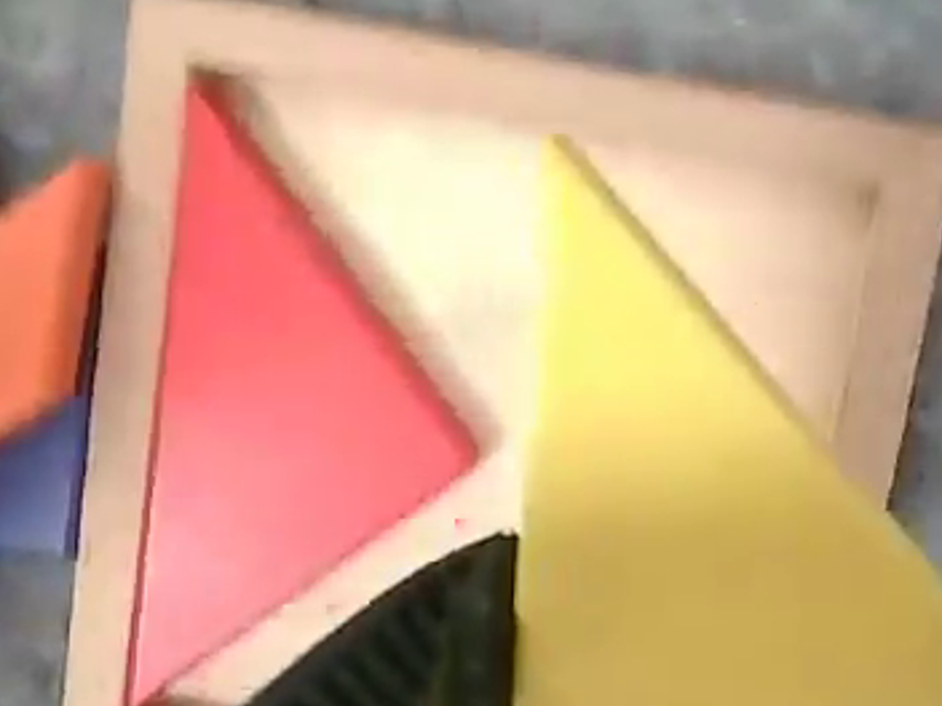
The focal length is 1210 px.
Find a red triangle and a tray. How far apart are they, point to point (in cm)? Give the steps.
Red triangle: at (271, 413), depth ~ 19.3 cm
Tray: at (908, 271), depth ~ 18.4 cm
Difference across the image ~ 10.1 cm
Depth difference = 19.3 - 18.4 = 0.9 cm
Distance = sqrt(difference across the image**2 + depth difference**2) = sqrt(10.1**2 + 0.9**2) = 10.1 cm
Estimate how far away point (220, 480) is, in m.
0.20
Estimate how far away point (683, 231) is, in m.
0.19
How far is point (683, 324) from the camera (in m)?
0.11
